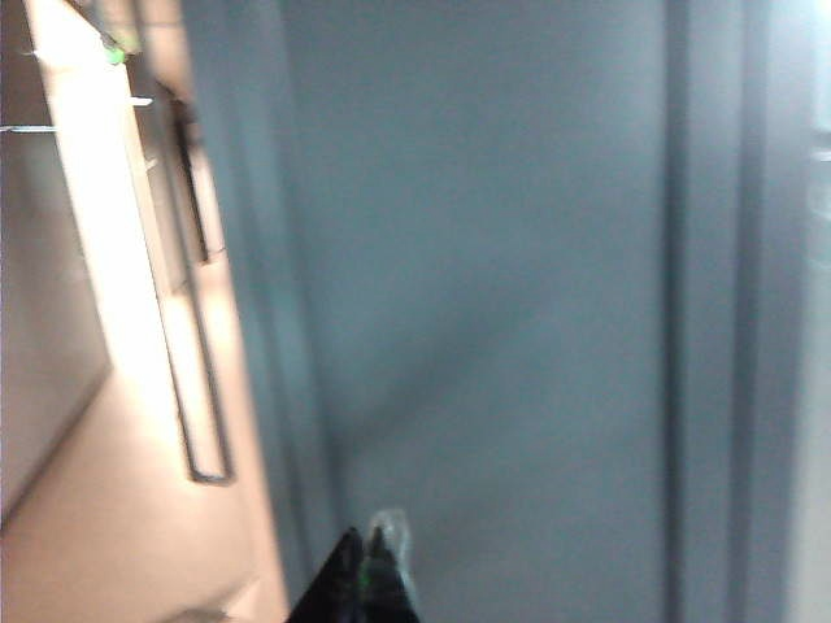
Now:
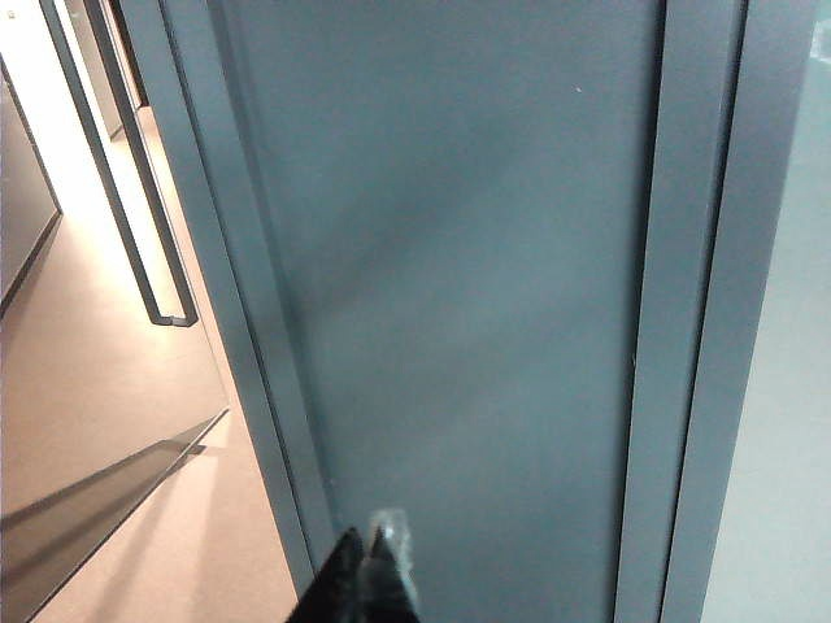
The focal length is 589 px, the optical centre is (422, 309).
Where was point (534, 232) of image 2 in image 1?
[574, 441]
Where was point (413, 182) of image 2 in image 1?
[460, 392]
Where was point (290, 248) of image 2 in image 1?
[344, 447]
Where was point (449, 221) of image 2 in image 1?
[494, 427]
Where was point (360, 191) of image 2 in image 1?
[411, 398]
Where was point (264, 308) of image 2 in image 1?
[316, 502]
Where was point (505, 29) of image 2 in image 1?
[540, 271]
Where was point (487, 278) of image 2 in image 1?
[531, 482]
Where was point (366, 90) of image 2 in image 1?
[419, 315]
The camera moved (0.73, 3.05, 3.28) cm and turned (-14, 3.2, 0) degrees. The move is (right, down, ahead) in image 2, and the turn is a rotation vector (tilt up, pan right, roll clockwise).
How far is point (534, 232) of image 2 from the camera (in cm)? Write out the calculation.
Same point in image 1: (574, 441)
Lens distortion: small
Without the rotation = (574, 441) rotated by (14, -3.2, 0) degrees = (536, 294)
Disparity in y = 294 - 232 = 62 px
Pixels from centre = 294 - 309 = -15 px
Depth = (focal length · move down - pixels from centre · move ahead) / disparity = (589 · 3.05 - (-15) · 3.28) / 62 = (1796.45 - (-49.2)) / 62 = 1845.65 / 62 = 29.8 cm
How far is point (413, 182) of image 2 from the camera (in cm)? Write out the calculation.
Same point in image 1: (460, 392)
Lens distortion: small
Without the rotation = (460, 392) rotated by (14, -3.2, 0) degrees = (427, 247)
Disparity in y = 247 - 182 = 65 px
Pixels from centre = 247 - 309 = -62 px
Depth = (focal length · move down - pixels from centre · move ahead) / disparity = (589 · 3.05 - (-62) · 3.28) / 65 = (1796.45 - (-203.36)) / 65 = 1999.81 / 65 = 30.8 cm
